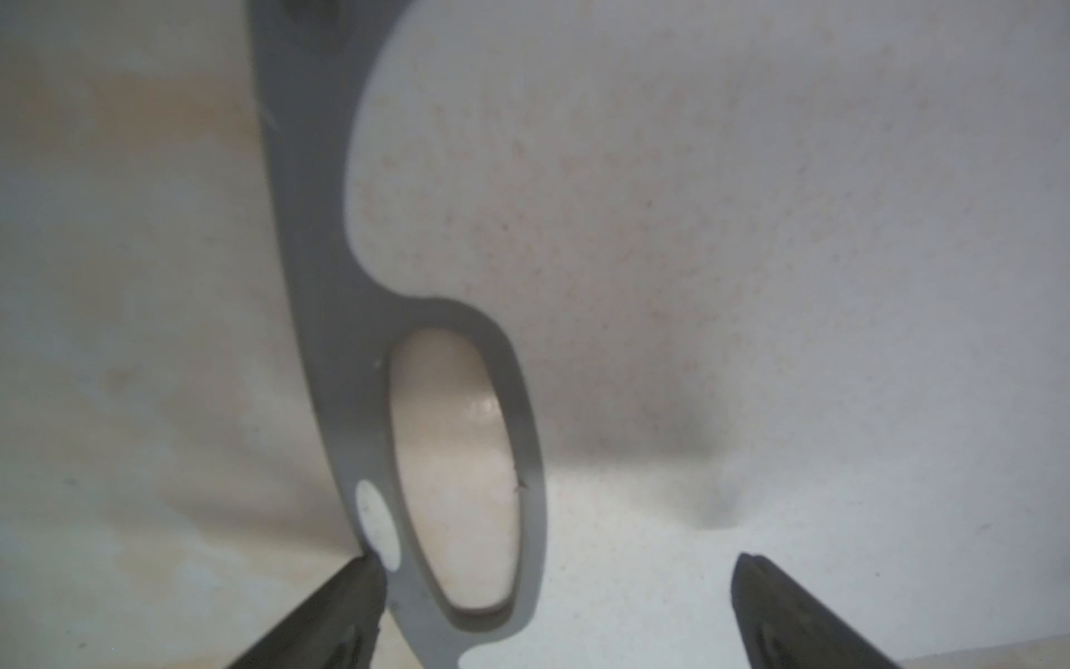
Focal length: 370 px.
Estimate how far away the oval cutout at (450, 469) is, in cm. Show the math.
Physical size ≈ 2.5 cm
Edges: (400, 479), (512, 458)
Size in pixels = √((512 − 400)² + (479 − 458)²) = 114 px
Depth = focal length × physical size ÷ size in pixels = 370 × 2.5 ÷ 114 = 8.1 cm
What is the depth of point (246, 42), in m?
0.047
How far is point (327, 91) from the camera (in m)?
0.050
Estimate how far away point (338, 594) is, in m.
0.076
